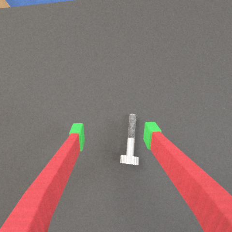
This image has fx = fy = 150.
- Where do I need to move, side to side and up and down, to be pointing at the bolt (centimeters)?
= right 2 and down 3
